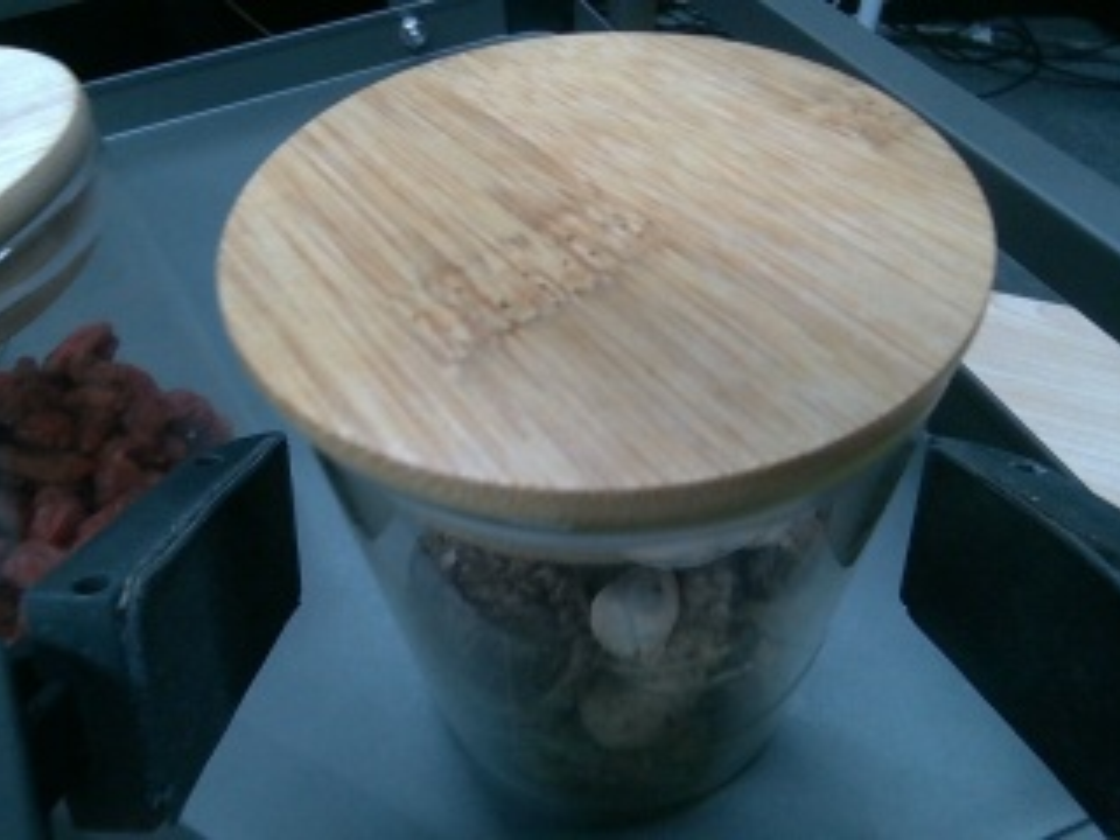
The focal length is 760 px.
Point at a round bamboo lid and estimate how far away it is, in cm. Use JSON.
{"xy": [603, 267], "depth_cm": 6.2}
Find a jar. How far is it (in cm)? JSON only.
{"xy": [1, 411], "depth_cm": 9.4}
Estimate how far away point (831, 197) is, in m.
0.065
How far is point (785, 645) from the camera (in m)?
0.070
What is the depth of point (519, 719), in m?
0.085
